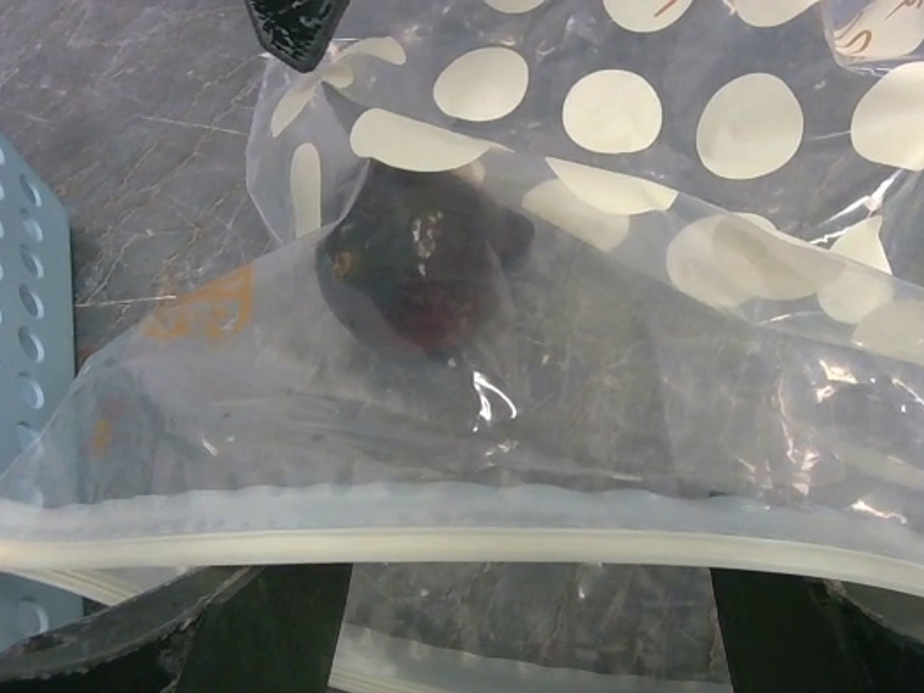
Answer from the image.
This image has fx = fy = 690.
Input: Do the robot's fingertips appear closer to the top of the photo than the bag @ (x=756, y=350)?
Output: No.
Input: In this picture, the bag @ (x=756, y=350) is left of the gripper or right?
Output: It's right for the bag @ (x=756, y=350).
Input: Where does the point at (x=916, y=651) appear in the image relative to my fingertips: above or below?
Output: In the image, the point at (x=916, y=651) is below the fingertips.
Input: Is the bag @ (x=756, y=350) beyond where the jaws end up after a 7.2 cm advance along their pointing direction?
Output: No
